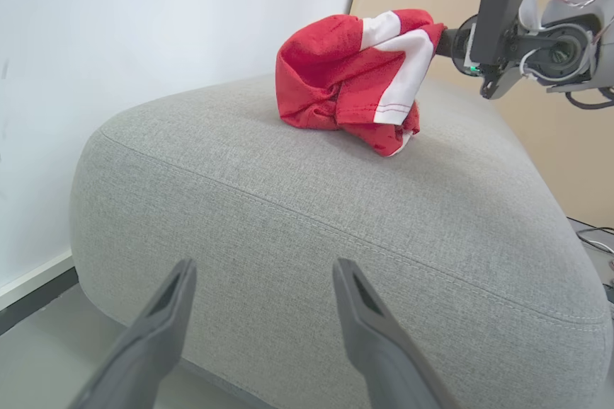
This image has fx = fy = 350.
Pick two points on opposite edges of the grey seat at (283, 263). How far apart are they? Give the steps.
True size ≈ 50.6 cm
Edge pixels: (71, 246), (602, 290)
Size in the image = √((602 − 71)² + (290 − 246)²) = 533 px
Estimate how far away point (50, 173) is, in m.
0.466
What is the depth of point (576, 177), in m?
1.210
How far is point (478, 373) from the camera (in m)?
0.259
